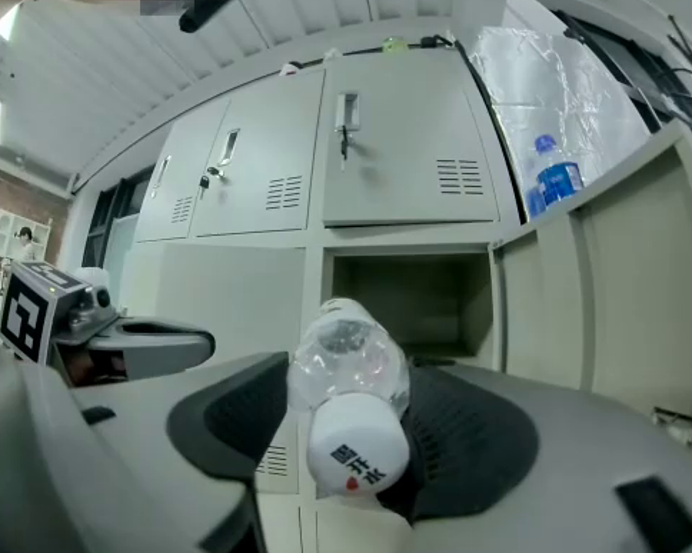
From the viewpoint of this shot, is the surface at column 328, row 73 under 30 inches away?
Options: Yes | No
Yes
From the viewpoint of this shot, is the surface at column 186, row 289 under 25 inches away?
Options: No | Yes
Yes
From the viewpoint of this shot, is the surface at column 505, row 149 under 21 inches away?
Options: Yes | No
Yes
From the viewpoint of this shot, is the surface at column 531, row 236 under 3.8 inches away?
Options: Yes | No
No
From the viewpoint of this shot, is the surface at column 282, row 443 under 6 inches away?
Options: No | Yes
No
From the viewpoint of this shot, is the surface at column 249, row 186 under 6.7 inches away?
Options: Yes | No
No
